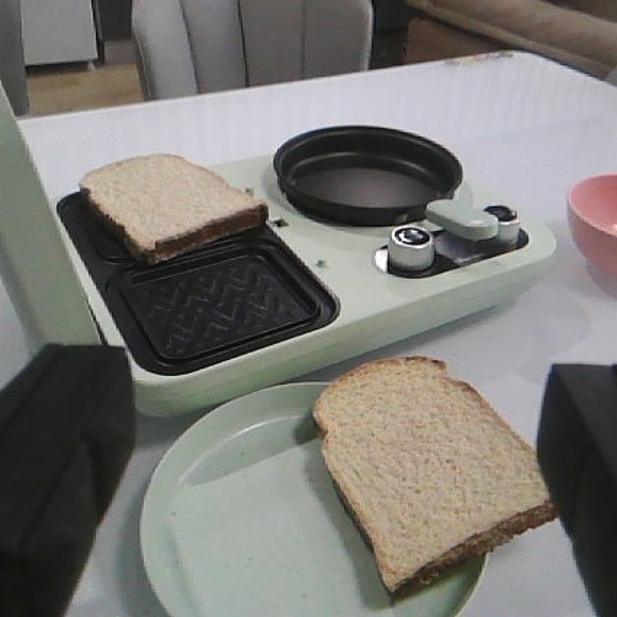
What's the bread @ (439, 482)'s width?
10.5 centimeters
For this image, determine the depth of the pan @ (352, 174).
65.0 centimeters
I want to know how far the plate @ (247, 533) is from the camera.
38.5 centimeters
